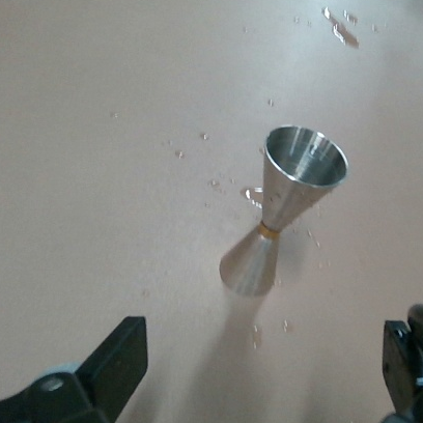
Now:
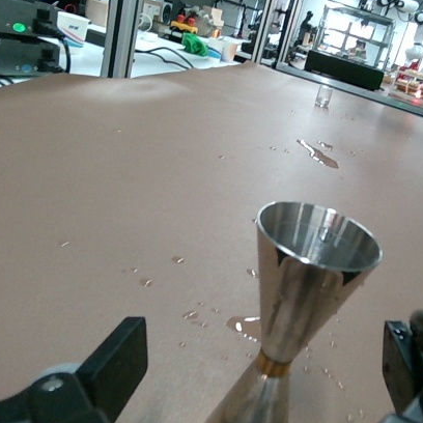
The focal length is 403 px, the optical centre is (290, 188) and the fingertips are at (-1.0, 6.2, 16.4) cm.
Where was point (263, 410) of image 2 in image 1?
[260, 257]
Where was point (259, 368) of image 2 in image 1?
[259, 231]
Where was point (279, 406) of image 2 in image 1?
[270, 256]
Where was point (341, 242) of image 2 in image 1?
[325, 158]
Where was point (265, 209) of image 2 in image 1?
[271, 132]
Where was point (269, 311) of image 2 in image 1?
[267, 200]
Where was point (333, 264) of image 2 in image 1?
[312, 179]
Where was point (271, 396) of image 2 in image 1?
[265, 250]
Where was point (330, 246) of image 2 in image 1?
[316, 159]
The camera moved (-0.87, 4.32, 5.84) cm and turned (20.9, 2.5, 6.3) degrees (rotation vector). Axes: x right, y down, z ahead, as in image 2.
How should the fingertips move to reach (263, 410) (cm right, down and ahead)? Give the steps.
Same point in image 1: (260, 257)
Lens distortion: small, but the point shifts too little to triangulate reliably
Estimated depth ~ 16.6 cm
Right of the camera = (x - centre x) * depth / focal length = (263 - 290) * 16.6 / 403 = -1.1 cm
Down from the camera = (y - centre y) * depth / focal length = (410 - 188) * 16.6 / 403 = 9.1 cm
Offset = (right, down, depth) - fingertips = (-1.1, 9.1, 16.6) - (-1.0, 6.2, 16.4) = (-0.1, 2.9, 0.2) cm
Would closing now pinch that exact spot? no
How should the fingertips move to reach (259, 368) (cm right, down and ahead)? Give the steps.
Same point in image 1: (259, 231)
Lens distortion: small
Without the rotation = (259, 231) rotated by (-20.9, -2.5, -6.3) degrees = (251, 398)
Parallax in y = 398 - 368 = 30 px
Pixels from centre = 398 - 188 = 210 px
Depth = (focal length * move down - pixels from centre * move ahead) / parallax = (403 * 4.32 - 210 * 5.84) / 30 = (1740.96 - 1226.4) / 30 = 514.56 / 30 = 17.2 cm
Right of the camera = (x - centre x) * depth / focal length = (259 - 290) * 17.2 / 403 = -1.3 cm
Down from the camera = (y - centre y) * depth / focal length = (368 - 188) * 17.2 / 403 = 7.7 cm
Offset = (right, down, depth) - fingertips = (-1.3, 7.7, 17.2) - (-1.0, 6.2, 16.4) = (-0.3, 1.5, 0.8) cm
Would closing now pinch that exact spot? maybe
